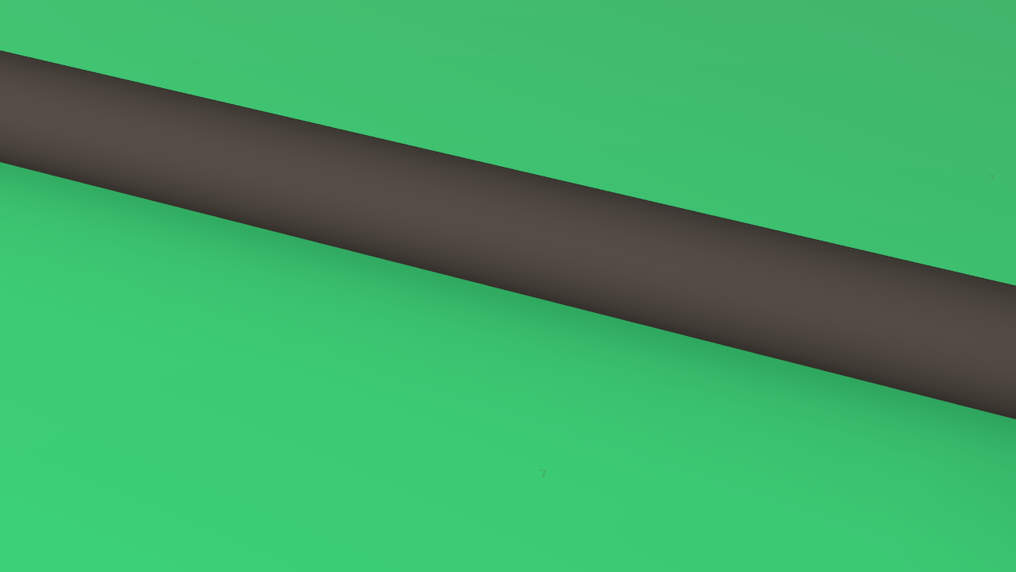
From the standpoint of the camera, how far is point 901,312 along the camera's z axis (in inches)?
14.35

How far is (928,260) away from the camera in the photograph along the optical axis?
1.402 feet

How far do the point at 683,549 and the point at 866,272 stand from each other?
0.071 metres

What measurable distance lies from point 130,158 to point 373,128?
74mm

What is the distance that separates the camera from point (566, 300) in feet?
1.288

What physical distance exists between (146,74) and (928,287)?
0.220 meters

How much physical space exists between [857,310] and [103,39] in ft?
0.772

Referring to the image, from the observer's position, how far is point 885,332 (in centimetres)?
36.5

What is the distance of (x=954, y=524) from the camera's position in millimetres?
343

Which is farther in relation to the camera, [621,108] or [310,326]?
[621,108]

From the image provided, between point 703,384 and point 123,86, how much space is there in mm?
145

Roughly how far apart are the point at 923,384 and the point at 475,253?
0.093 metres

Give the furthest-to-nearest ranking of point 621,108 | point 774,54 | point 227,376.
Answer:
point 774,54
point 621,108
point 227,376

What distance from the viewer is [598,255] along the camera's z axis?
383 millimetres

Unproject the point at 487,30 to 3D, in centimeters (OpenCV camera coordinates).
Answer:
(-0.6, -7.0, 52.9)

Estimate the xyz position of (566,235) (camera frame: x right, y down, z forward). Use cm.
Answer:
(1.2, -1.0, 38.5)

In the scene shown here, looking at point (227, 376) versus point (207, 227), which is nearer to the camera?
point (227, 376)

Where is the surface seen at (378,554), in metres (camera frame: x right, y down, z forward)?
(-0.022, 0.045, 0.327)

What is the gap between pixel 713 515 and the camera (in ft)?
1.120

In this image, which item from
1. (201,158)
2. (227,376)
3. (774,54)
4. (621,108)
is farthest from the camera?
(774,54)

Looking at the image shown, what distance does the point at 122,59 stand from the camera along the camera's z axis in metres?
0.500

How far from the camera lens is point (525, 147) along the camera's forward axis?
46.7 cm
